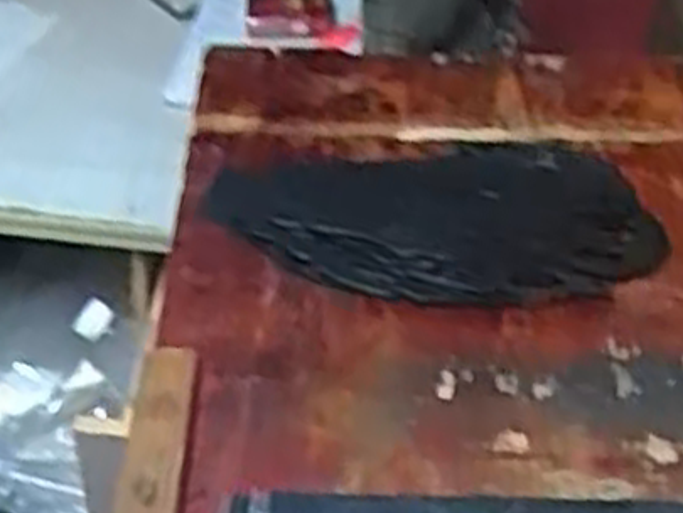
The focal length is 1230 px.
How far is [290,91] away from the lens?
99.9cm

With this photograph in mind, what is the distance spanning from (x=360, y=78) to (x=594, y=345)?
31.5 centimetres

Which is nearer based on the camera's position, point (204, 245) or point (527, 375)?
point (527, 375)

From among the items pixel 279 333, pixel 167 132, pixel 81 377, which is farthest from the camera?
pixel 81 377

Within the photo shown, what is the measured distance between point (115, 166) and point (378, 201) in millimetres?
437

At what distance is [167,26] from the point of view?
51.02 inches

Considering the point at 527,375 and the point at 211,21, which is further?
the point at 211,21

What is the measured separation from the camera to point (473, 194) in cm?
86.2

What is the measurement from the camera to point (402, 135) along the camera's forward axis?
929 millimetres

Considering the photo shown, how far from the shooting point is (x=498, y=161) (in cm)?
88.7

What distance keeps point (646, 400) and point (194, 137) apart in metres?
0.39

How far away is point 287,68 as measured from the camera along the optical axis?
0.99m

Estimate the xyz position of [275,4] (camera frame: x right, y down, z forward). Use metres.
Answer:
(-0.068, -0.260, 1.259)

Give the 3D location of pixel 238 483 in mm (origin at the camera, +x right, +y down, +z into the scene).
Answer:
(-59, 129, 704)

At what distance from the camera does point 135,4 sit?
1.34 metres

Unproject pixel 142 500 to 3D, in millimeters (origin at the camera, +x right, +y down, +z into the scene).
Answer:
(-108, 133, 670)

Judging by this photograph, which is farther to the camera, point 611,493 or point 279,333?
point 279,333

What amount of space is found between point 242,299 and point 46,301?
78.5cm

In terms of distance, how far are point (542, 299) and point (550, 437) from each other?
105 millimetres

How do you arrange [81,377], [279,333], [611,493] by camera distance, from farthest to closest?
1. [81,377]
2. [279,333]
3. [611,493]

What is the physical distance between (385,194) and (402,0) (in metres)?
0.34

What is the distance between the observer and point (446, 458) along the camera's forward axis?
0.72 m

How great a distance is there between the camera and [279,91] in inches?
39.39
